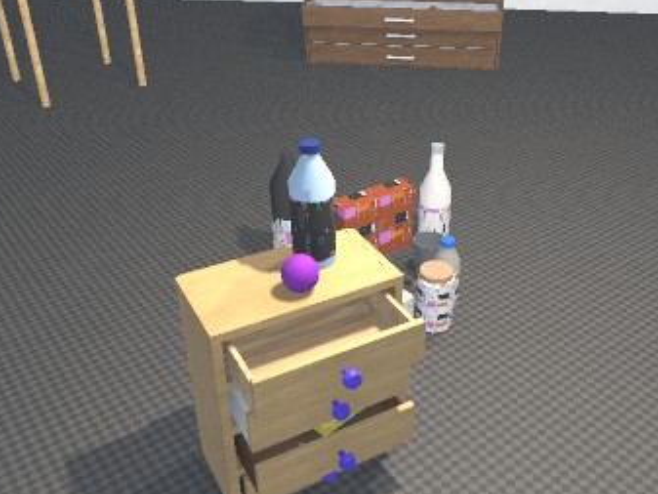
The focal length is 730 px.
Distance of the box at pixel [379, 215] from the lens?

Roughly 1.78 m from the viewpoint.

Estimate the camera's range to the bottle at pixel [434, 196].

About 1.72 m.

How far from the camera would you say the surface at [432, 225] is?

Roughly 1.76 m.

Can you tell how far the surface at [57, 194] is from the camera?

2.18 m, roughly.

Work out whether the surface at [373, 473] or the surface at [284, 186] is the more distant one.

I'd go with the surface at [284, 186].

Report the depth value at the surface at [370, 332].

1.13 m from the camera.

